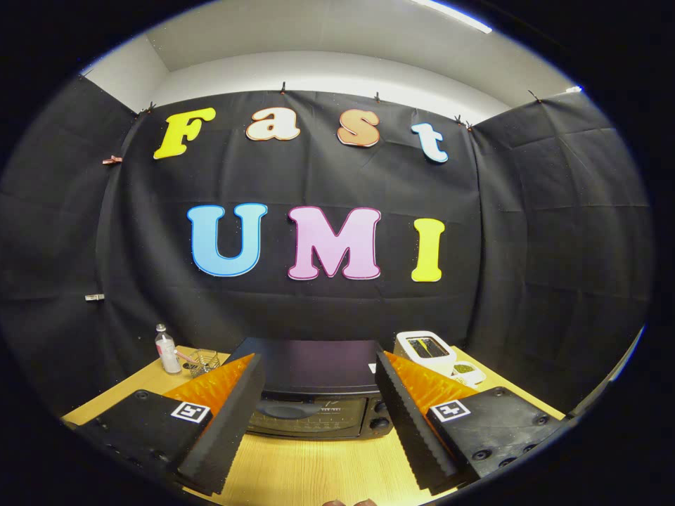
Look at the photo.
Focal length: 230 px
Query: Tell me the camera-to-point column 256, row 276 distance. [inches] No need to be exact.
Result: 32
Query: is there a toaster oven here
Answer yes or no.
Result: yes
